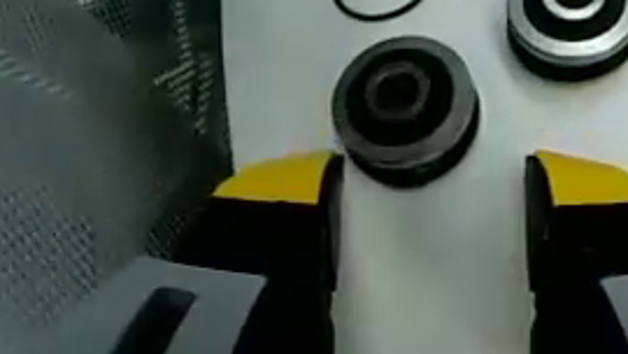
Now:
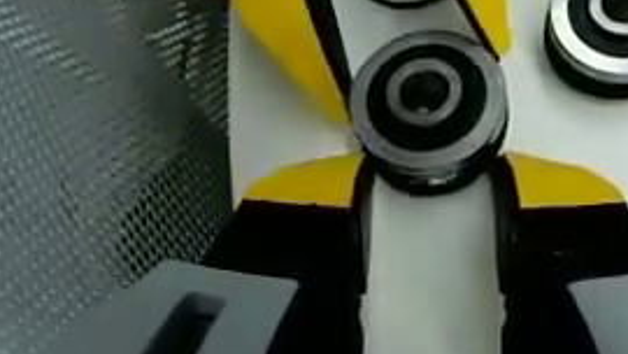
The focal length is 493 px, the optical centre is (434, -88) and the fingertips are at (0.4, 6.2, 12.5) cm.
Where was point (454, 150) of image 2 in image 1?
[429, 143]
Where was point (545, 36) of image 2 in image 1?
[506, 29]
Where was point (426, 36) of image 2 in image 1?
[397, 41]
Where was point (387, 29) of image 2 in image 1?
[363, 39]
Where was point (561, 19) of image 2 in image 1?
[519, 12]
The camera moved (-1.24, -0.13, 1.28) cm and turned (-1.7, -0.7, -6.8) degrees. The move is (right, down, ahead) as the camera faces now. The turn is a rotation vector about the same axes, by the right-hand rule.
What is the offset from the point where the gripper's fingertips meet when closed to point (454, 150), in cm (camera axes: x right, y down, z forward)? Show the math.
Same point in image 1: (429, 143)
Lens distortion: too large to triangulate
Depth by eye ≈ 10.9 cm
Right of the camera ≈ 0.5 cm
Down from the camera ≈ 5.7 cm
Offset = (right, down, depth) - fingertips = (0.5, 5.7, 10.9) - (0.4, 6.2, 12.5) = (0.1, -0.5, -1.6) cm
Between the fingers? yes
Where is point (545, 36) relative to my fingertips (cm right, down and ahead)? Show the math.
Same point in image 1: (506, 29)
Lens distortion: small
With the camera's turn undone = (506, 29) rotated by (1.7, 0.7, 6.8) degrees = (498, 22)
Shift in x = 498 - 545 = -47 px
Pixels from centre = 498 - 434 = 64 px
Depth = (focal length · move right - pixels from centre · move ahead) / shift = (493 · (-1.24) - 64 · 1.28) / (-47) = (-611.32 - 81.92) / (-47) = -693.24 / (-47) = 14.7 cm
Right of the camera ≈ 3.5 cm
Down from the camera ≈ 3.8 cm
Offset = (right, down, depth) - fingertips = (3.5, 3.8, 14.7) - (0.4, 6.2, 12.5) = (3.1, -2.4, 2.2) cm
Between the fingers? no
